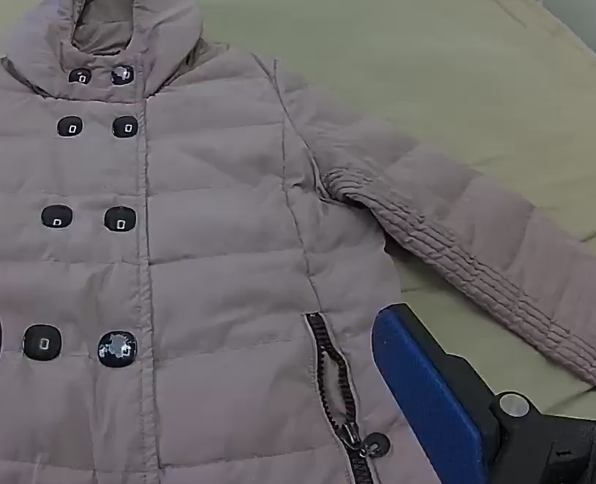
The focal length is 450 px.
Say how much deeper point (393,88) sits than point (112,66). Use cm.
13.6 centimetres
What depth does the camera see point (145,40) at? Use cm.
45.5 centimetres
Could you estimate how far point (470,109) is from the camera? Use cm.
58.0 centimetres
